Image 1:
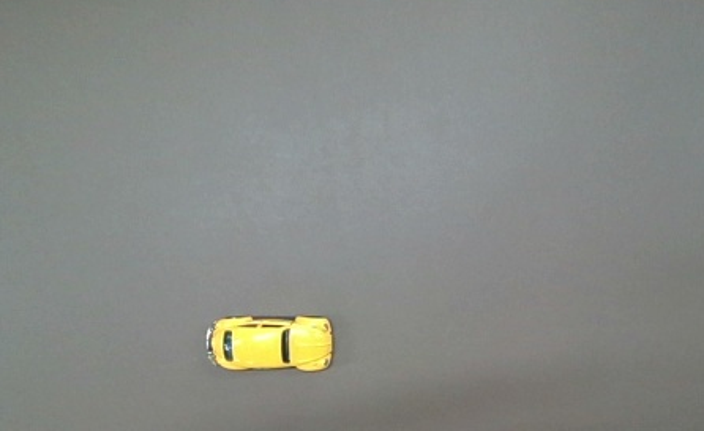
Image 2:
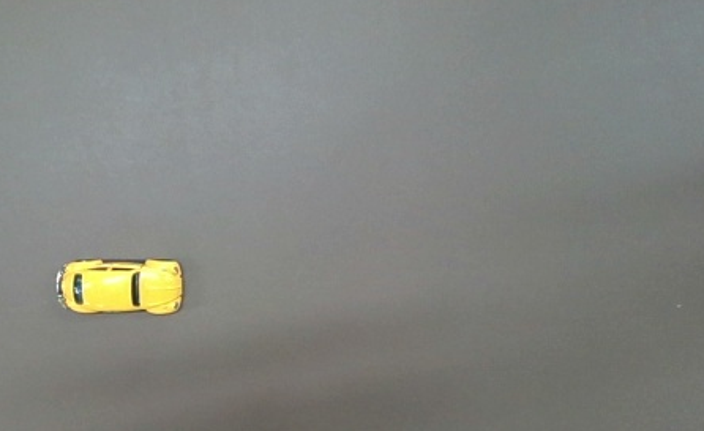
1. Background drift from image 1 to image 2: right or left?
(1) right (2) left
2
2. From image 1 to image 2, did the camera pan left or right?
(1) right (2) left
1
